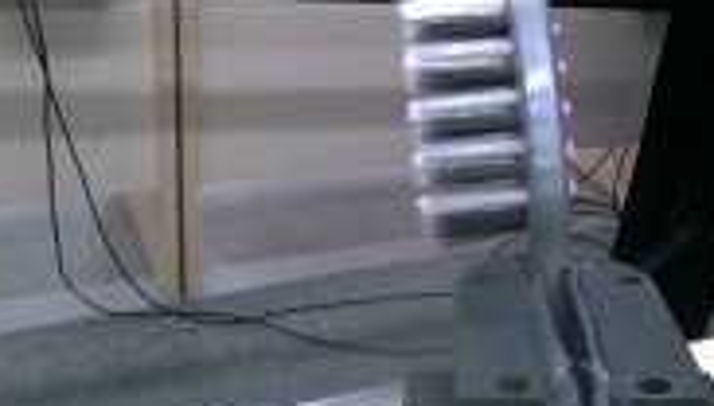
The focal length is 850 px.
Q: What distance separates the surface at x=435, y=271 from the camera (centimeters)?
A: 186.9 centimeters
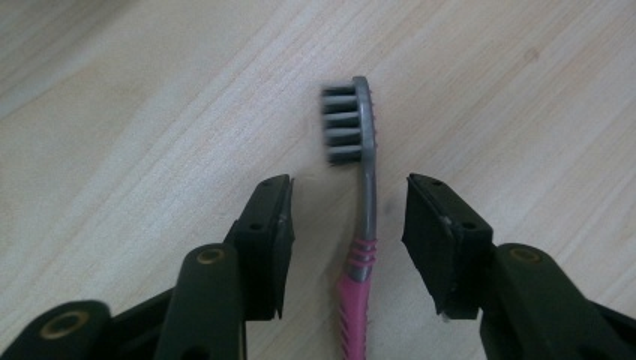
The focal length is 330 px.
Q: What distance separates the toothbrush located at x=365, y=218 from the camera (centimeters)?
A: 11.9 centimeters
